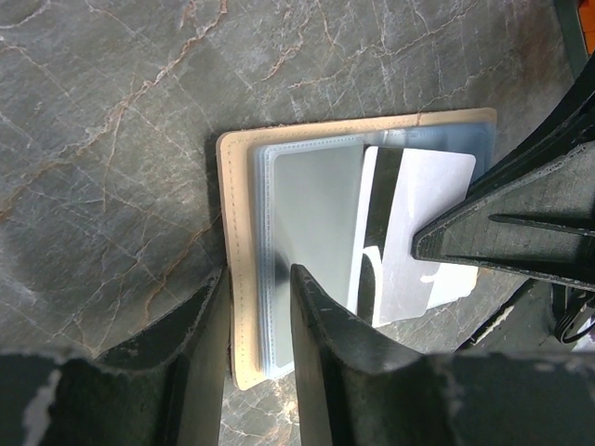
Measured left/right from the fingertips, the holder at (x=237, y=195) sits 0.007 meters left.
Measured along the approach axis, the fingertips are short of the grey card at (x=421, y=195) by 0.043 meters.
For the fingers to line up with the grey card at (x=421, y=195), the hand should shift 0.073 meters right.
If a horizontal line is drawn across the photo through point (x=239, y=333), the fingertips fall above it.
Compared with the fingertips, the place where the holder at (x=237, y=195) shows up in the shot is higher.
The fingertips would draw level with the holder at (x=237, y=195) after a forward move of 0.017 meters.
